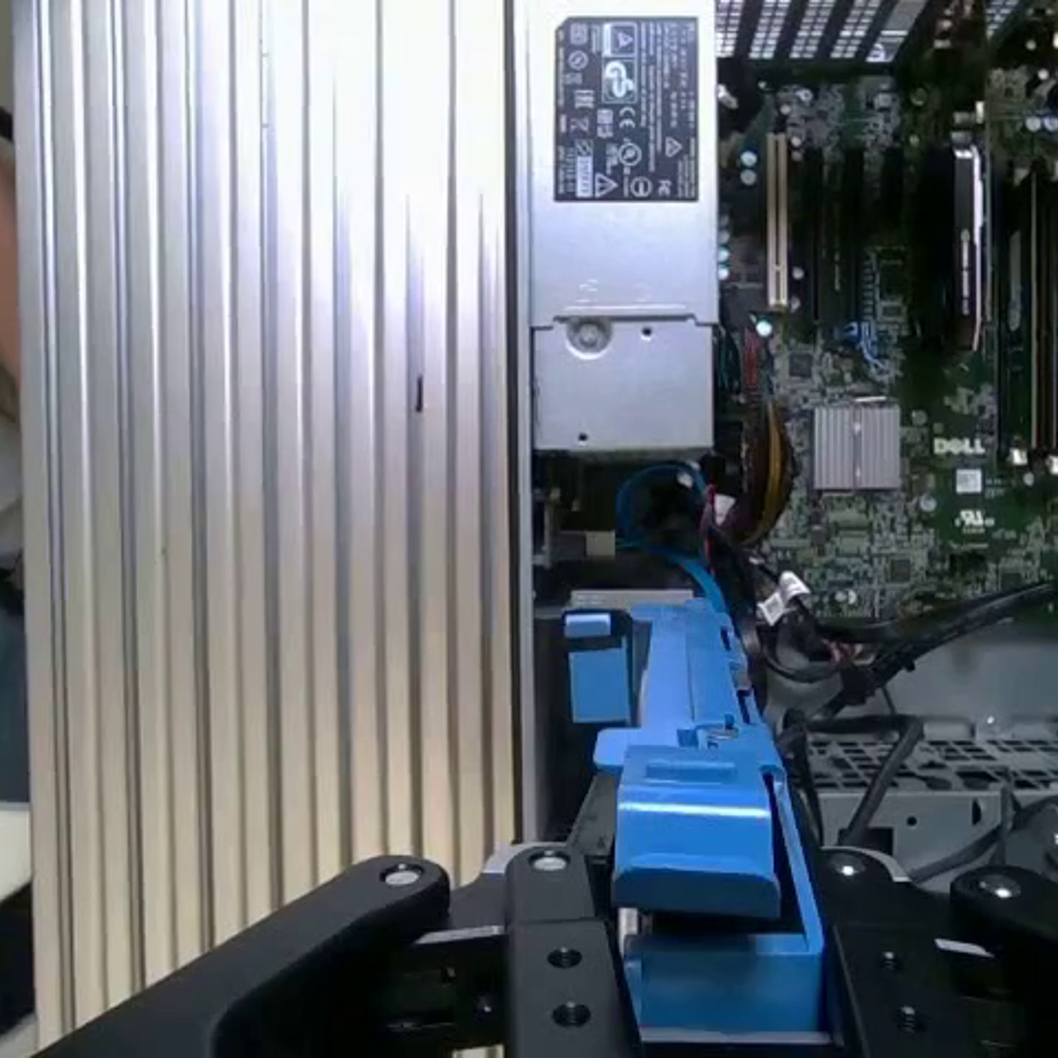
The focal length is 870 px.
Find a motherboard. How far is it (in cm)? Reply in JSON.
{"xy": [1019, 298], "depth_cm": 42.2}
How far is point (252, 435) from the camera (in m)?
0.467
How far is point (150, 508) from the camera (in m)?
0.469
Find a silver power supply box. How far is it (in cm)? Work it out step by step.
Location: (622, 87)
Edges: (527, 227), (715, 227)
Size in pixels = 715 - 527 = 188 px
True size ≈ 6.5 cm
Depth = focal length * true size / size in pixels = 870 * 6.5 / 188 = 30.1 cm
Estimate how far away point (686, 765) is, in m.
0.118
